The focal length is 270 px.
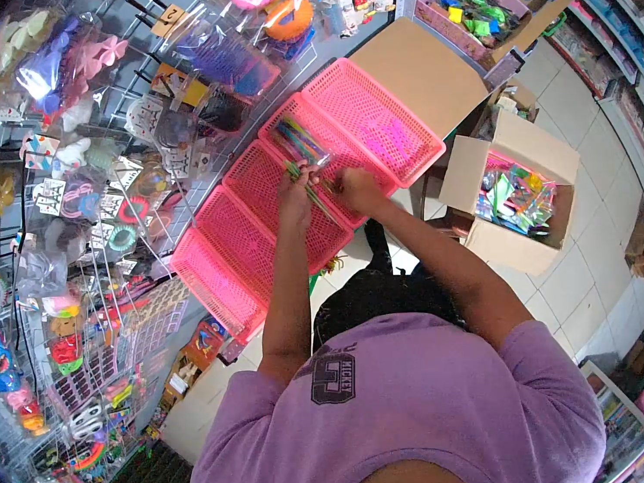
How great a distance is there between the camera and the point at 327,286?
4.222ft

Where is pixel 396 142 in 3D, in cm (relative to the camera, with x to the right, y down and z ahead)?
(15.7, -21.5, 53.2)

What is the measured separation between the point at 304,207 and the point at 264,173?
0.186 m

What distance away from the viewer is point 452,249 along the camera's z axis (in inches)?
14.50

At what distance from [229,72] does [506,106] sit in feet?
4.067

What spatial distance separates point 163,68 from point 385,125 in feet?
1.487

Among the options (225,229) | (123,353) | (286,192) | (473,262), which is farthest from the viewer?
(123,353)

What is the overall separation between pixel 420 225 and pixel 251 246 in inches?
15.59

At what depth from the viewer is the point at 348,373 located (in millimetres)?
243

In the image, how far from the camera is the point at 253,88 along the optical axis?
1.151ft

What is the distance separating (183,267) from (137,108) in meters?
0.527

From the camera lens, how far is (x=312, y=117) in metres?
0.560

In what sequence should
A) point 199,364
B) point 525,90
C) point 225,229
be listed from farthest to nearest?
1. point 199,364
2. point 525,90
3. point 225,229

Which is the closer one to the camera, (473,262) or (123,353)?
(473,262)

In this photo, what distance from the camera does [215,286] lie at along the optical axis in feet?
2.202

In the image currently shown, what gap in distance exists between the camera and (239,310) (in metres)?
0.667

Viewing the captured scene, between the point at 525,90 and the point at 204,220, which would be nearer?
the point at 204,220

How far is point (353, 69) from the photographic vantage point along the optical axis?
1.691 ft

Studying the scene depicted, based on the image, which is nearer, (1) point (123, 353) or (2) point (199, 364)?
(1) point (123, 353)

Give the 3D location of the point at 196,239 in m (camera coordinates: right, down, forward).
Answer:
(-0.327, -0.007, 0.643)

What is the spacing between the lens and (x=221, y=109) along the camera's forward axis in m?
0.366

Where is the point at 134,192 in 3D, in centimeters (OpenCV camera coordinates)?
(-27.3, -7.1, 31.3)

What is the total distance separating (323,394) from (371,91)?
1.907 ft
